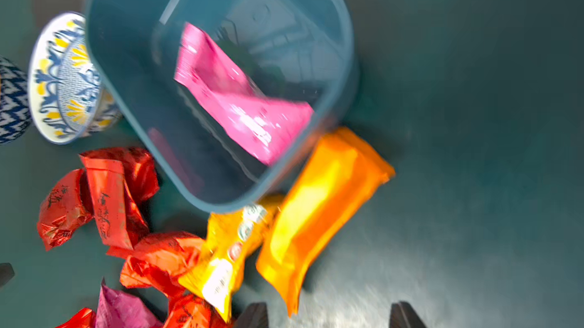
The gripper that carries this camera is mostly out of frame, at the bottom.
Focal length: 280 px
fingertip proximity the red tea bag seen at (66, 208) or the orange sachet seen at (346, 170): The orange sachet
claw tip to the blue-and-yellow patterned bowl seen at (74, 110) distance: 36 cm
